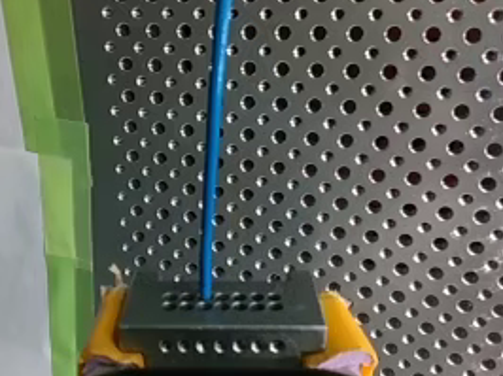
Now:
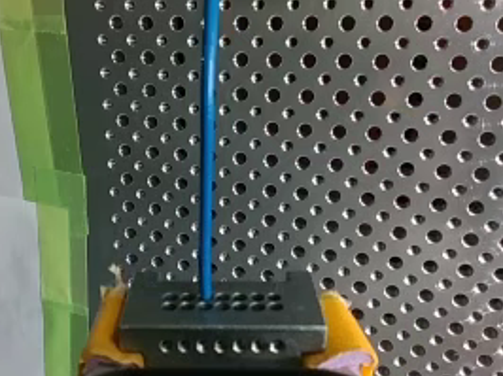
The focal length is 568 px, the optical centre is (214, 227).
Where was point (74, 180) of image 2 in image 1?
[77, 129]
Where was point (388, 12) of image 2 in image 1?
out of view
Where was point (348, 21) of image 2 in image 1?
out of view
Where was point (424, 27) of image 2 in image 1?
out of view
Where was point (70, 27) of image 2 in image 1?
out of view
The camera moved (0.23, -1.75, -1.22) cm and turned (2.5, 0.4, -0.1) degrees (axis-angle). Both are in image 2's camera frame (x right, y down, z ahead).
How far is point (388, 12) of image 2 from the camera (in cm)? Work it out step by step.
In image 1: out of view, so can't triangulate
Depth ≈ 30.9 cm
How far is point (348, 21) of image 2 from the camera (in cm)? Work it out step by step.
In image 1: out of view, so can't triangulate
Depth ≈ 31.8 cm
